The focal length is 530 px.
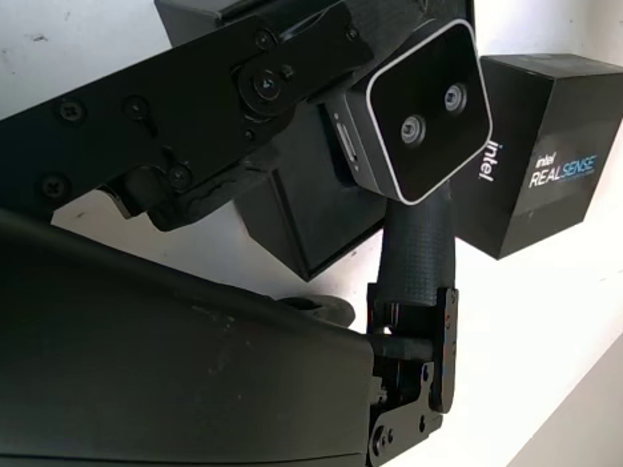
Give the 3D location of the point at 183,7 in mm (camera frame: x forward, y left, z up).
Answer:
(127, 32, 56)

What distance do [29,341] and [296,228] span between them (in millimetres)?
105

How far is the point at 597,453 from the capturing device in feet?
2.813

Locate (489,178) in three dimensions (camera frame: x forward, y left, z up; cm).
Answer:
(24.6, -8.5, 2.6)

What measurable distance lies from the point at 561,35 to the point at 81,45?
0.793ft

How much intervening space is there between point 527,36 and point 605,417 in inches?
33.12

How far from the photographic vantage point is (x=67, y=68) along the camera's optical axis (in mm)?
134

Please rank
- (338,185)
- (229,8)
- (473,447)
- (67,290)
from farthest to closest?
1. (473,447)
2. (338,185)
3. (229,8)
4. (67,290)

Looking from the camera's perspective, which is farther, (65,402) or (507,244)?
(507,244)

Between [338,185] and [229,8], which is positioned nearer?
[229,8]

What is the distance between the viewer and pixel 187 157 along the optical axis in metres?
0.082

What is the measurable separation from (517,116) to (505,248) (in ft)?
0.215

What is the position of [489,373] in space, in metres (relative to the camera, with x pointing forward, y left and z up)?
(0.441, -0.150, -0.117)

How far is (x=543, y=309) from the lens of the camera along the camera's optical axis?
453 mm

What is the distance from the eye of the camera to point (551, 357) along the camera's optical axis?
53.6cm

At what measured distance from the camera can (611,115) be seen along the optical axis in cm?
26.0

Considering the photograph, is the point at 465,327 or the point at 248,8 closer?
the point at 248,8

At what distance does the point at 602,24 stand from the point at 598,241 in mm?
233

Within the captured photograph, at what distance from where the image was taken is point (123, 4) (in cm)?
13.4

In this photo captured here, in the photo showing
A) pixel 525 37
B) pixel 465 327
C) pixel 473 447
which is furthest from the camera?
pixel 473 447

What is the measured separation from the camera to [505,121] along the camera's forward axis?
0.231 meters

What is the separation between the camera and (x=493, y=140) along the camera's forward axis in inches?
9.41

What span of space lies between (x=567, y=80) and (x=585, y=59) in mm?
74
